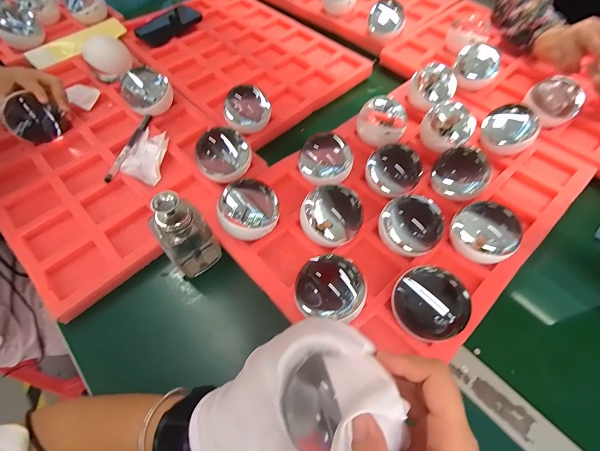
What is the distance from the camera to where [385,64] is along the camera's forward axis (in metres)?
0.661

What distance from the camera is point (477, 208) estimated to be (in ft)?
1.305

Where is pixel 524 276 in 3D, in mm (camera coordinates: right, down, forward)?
(372, 84, 522)

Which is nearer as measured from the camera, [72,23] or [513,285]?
[513,285]

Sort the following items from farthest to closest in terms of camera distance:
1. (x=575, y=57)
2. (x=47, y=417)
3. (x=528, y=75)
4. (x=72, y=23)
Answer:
(x=72, y=23) > (x=528, y=75) > (x=575, y=57) > (x=47, y=417)

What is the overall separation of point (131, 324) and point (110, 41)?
0.508m

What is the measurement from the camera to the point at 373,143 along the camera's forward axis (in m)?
0.492

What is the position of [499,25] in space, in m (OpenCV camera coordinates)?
(0.441, -0.442, 0.695)

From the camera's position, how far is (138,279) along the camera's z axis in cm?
41.4

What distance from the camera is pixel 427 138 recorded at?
0.507m

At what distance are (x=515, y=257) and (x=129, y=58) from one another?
734mm

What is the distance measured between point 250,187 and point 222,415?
251 mm

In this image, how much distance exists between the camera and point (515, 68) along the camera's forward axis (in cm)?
61.8

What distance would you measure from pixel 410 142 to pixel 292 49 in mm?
347

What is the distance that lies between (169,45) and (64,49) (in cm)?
20.7

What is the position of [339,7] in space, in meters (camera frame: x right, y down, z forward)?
(0.091, -0.498, 0.719)

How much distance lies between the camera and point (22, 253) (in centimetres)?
39.6

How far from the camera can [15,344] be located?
57.7cm

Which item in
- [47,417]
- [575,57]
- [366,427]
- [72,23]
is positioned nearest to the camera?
[366,427]

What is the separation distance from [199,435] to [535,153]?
0.599 metres

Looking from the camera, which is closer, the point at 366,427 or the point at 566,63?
the point at 366,427

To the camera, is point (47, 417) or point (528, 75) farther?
point (528, 75)

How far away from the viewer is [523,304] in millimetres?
515
